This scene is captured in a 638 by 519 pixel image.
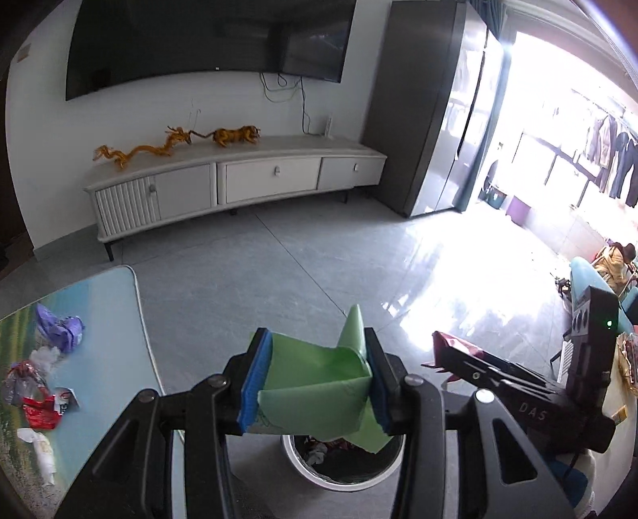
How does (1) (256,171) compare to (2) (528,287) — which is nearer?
(1) (256,171)

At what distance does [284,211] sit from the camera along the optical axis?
58.02 inches

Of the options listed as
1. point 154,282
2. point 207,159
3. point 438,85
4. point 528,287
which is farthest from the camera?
point 528,287

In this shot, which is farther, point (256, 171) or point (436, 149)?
point (436, 149)

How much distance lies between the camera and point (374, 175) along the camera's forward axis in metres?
1.665

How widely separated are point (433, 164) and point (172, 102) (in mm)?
1592

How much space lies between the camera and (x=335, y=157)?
4.508 ft

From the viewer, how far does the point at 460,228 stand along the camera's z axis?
186.1 centimetres

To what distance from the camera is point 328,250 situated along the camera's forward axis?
48.75 inches

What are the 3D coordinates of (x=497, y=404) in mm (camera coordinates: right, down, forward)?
(61, 48, 56)

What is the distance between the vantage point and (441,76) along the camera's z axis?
1.088 meters

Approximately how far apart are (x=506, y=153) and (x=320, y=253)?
10.646 ft

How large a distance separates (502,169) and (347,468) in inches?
148.53

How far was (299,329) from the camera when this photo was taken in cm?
84.2

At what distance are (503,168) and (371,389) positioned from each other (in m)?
3.840

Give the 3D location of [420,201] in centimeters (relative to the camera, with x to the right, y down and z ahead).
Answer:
(72.6, -41.7, 163.4)

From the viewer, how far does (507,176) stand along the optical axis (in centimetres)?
258.4

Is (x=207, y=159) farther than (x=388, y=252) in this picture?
No

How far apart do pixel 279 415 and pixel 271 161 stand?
1238mm

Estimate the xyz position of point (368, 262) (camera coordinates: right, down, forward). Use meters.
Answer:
(0.247, 0.016, 1.217)

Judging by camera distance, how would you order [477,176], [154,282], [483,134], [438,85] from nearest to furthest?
[154,282], [438,85], [483,134], [477,176]

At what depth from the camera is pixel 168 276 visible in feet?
2.966

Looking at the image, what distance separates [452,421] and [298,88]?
1.609 metres
